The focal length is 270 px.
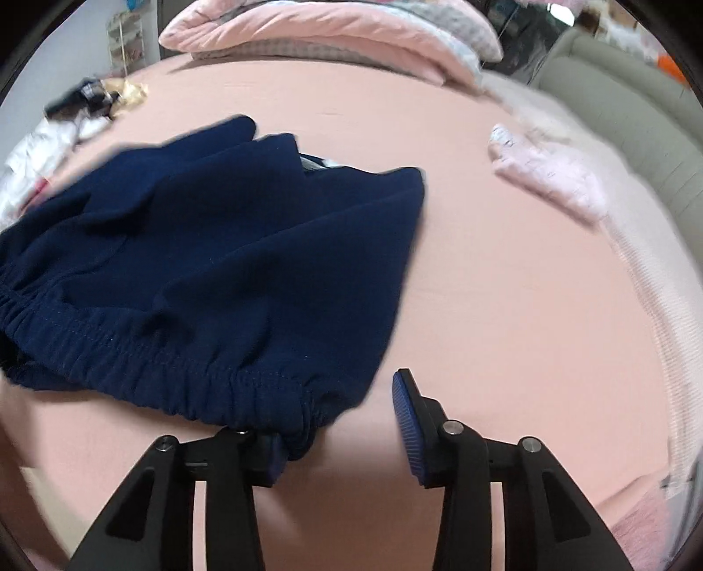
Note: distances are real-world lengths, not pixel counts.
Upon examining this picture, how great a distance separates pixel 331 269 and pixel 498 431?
107 mm

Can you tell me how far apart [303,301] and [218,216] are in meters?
0.063

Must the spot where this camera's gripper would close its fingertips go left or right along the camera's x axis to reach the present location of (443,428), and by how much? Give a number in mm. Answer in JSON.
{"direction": "right", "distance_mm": 27}

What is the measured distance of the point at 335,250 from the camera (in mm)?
116

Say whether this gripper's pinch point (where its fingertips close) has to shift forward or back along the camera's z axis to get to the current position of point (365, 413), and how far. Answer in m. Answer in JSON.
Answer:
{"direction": "back", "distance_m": 0.027}

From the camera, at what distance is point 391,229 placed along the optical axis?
0.426 ft

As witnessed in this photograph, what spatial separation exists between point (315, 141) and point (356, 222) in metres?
0.125

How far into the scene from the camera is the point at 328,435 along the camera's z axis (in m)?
0.097

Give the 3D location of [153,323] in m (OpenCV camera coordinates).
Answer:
(-0.080, 0.008, 0.089)

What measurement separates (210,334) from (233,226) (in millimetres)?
56

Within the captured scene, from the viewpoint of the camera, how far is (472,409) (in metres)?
0.105

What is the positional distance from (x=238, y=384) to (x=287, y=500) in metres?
0.051

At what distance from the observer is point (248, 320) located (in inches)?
3.95

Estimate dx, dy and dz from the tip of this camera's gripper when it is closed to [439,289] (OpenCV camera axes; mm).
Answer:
(45, -44, 5)

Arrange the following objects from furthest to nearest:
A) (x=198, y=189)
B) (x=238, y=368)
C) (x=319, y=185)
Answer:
(x=319, y=185) > (x=198, y=189) > (x=238, y=368)

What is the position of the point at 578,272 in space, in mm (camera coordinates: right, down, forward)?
(180, -25, 155)

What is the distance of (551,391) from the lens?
0.110m

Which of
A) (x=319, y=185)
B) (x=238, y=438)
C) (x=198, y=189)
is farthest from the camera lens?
(x=319, y=185)

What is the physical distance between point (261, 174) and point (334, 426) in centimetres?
12.2

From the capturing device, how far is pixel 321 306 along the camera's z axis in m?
0.113

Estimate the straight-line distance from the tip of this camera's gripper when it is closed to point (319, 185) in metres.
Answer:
0.105

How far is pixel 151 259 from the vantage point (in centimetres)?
10.9

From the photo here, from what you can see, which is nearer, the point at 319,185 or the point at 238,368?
the point at 238,368

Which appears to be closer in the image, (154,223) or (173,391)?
(173,391)

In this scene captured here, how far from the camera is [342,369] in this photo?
0.104 metres

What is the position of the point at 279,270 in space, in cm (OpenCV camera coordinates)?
(-2.9, -1.4, 10.8)

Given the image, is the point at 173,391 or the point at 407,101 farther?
the point at 407,101
